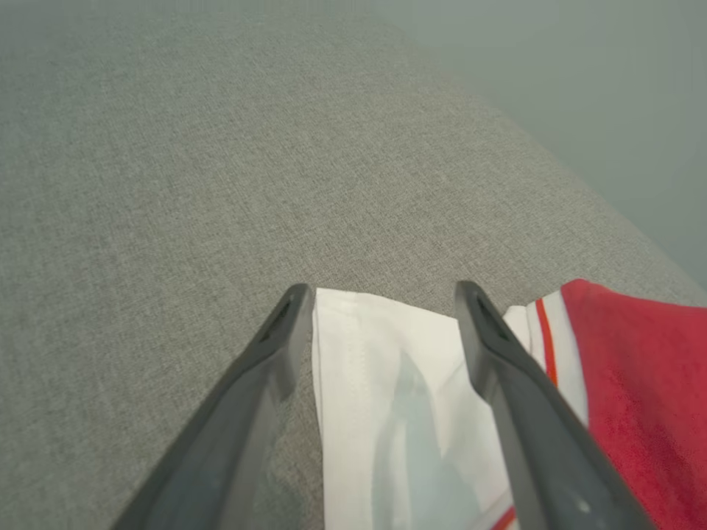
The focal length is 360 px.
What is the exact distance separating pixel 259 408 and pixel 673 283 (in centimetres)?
28.1

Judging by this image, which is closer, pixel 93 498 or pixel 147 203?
pixel 93 498

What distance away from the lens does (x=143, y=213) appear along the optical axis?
0.591ft

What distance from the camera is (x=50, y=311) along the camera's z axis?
0.493ft

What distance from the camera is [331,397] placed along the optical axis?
141 millimetres

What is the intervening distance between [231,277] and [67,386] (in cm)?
7.2

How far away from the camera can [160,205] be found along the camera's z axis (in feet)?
0.60

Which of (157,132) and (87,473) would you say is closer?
(87,473)

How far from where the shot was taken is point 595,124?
0.48 meters

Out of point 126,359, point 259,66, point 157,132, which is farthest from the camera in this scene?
point 259,66

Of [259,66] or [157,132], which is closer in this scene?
[157,132]

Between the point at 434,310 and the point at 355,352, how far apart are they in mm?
46

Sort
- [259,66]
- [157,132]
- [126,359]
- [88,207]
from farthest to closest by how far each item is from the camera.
[259,66] > [157,132] > [88,207] > [126,359]

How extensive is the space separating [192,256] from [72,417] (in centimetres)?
7.5

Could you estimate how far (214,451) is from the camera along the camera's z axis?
0.06 m

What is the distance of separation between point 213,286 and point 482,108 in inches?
10.25

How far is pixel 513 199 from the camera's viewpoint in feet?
0.76

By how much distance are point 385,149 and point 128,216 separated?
150 millimetres

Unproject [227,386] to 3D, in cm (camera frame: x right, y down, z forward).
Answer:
(-2.5, 2.4, 7.4)

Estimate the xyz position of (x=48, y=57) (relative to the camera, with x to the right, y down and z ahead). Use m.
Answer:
(-0.206, -0.140, 0.244)

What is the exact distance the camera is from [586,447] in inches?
2.31

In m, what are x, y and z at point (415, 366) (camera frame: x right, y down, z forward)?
(0.026, 0.042, 0.150)

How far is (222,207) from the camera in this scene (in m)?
0.19
